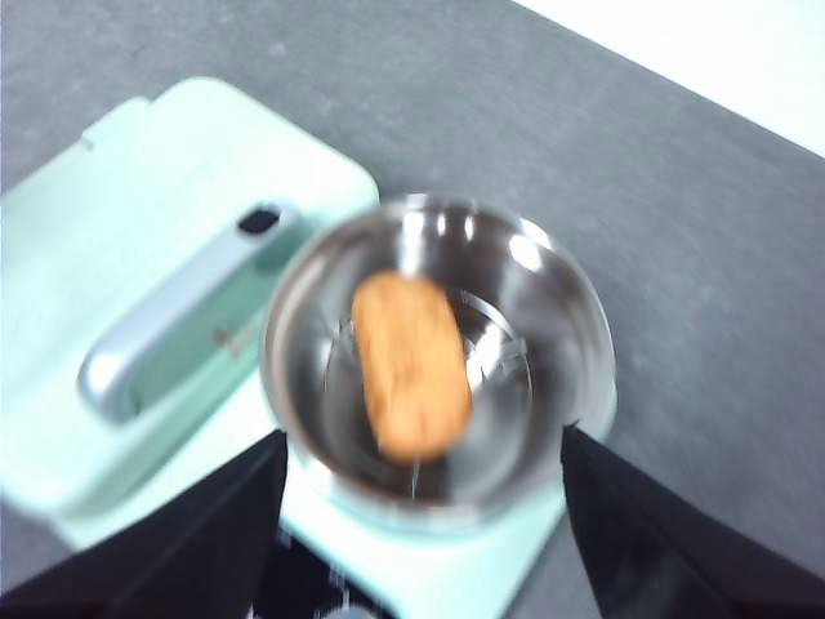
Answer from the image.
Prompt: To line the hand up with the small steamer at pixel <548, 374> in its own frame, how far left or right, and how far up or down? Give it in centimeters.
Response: Right by 6.4 centimeters and down by 6.9 centimeters.

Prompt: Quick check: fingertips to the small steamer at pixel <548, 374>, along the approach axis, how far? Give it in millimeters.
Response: Approx. 163 millimeters.

